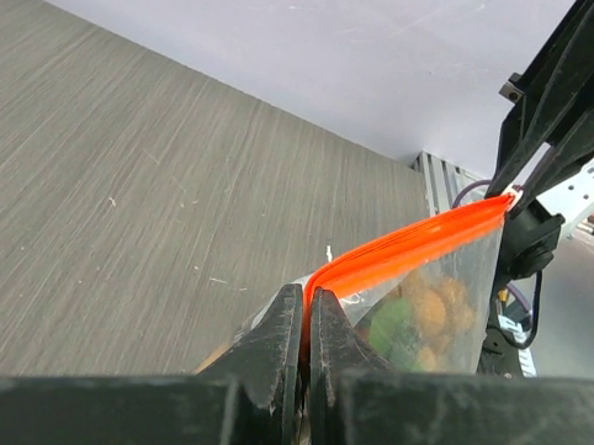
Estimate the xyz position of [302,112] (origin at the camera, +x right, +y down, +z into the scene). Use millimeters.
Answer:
(10, -189, 842)

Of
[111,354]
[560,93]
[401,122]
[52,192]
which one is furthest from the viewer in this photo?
[401,122]

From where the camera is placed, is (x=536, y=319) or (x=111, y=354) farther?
(x=536, y=319)

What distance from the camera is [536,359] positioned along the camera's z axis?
1.941ft

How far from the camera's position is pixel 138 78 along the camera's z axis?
2.221 feet

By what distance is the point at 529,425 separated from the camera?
0.032 m

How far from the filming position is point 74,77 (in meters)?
0.622

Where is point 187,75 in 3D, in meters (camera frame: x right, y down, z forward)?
(-0.163, -0.219, 0.734)

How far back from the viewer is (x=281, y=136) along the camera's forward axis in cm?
72.0

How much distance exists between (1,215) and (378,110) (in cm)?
59.0

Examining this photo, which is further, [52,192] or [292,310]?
[52,192]

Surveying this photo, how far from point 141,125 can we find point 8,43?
0.197 metres

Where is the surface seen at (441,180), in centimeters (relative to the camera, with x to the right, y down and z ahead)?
(24.9, -7.2, 82.6)

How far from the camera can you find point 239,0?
73.7cm

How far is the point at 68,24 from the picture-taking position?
70.3 cm

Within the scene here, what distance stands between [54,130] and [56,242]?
6.43 inches

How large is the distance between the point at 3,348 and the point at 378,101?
65.2cm

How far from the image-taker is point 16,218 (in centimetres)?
44.2

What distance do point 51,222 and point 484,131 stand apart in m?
0.688

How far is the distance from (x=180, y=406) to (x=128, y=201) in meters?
0.507

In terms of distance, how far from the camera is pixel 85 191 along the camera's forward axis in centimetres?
49.7

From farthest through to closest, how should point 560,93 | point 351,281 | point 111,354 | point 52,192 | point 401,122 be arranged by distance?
point 401,122 → point 52,192 → point 111,354 → point 560,93 → point 351,281

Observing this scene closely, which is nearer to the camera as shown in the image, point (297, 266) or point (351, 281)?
point (351, 281)
